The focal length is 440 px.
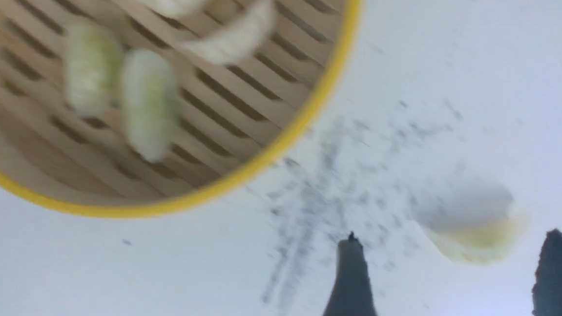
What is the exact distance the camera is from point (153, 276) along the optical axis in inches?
11.21

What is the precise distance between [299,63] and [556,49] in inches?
6.16

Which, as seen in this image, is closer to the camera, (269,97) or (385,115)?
(269,97)

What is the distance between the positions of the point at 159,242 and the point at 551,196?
24.4 centimetres

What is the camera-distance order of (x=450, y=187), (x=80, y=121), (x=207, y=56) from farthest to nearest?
1. (x=450, y=187)
2. (x=80, y=121)
3. (x=207, y=56)

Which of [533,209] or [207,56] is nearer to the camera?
[207,56]

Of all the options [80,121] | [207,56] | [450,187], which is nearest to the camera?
[207,56]

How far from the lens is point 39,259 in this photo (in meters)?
0.288

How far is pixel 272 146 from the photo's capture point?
0.210 metres

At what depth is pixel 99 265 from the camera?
0.286 metres

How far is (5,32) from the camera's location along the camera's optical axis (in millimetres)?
251

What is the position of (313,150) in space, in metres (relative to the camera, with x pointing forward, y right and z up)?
(0.276, 0.020, 0.005)

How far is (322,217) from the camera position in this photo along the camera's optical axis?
27.8 centimetres

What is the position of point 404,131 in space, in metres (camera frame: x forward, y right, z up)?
(0.272, 0.075, 0.016)

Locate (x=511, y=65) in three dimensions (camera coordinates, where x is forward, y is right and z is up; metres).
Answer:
(0.267, 0.137, 0.055)

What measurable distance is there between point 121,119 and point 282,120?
0.091m

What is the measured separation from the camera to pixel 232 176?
21.2 centimetres

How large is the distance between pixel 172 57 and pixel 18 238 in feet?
0.524

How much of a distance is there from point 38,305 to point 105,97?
0.150 meters

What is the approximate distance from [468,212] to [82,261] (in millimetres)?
246

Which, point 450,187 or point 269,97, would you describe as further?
point 450,187

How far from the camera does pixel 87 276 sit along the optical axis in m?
0.287

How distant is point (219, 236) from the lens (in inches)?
11.07
